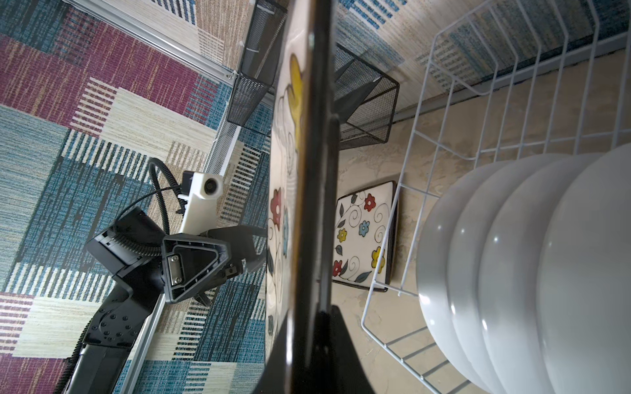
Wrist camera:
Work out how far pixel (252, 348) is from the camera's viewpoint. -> 31.8 inches
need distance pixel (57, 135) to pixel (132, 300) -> 22.0 inches
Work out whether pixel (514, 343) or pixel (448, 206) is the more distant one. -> pixel (448, 206)
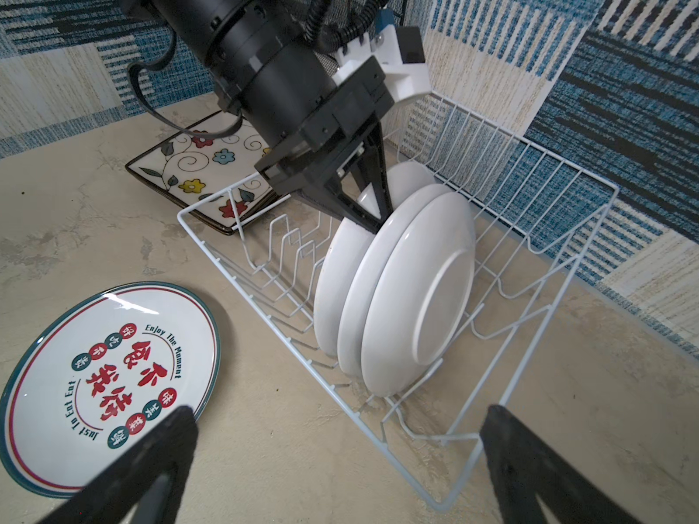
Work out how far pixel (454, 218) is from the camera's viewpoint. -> 10.0 inches
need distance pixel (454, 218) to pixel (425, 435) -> 8.7 inches
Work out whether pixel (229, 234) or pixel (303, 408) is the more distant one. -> pixel (229, 234)
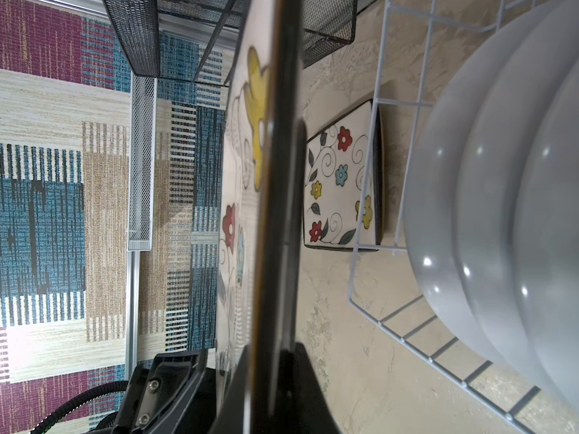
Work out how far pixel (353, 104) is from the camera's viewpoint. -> 19.1 inches
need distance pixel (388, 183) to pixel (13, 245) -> 31.9 inches
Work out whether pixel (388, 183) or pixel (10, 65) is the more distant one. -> pixel (10, 65)
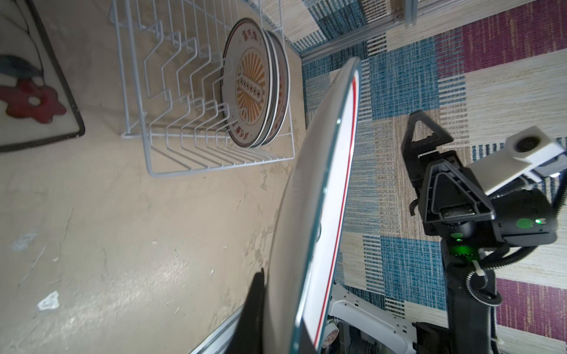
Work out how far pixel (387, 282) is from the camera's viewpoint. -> 28.9 inches
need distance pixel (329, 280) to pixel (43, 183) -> 12.3 inches
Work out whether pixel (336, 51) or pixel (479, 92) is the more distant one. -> pixel (336, 51)
